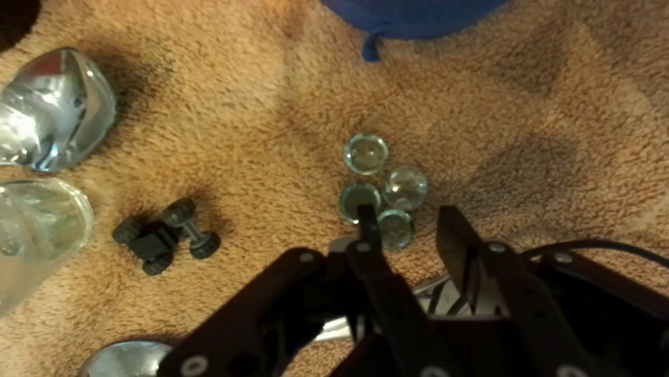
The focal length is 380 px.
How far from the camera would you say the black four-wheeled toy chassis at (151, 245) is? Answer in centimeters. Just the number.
16.0
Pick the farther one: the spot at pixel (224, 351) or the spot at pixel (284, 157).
spot at pixel (284, 157)
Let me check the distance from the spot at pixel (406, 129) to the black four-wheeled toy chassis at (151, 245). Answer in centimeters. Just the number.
11.8
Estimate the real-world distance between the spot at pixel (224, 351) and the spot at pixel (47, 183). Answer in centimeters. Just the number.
12.5
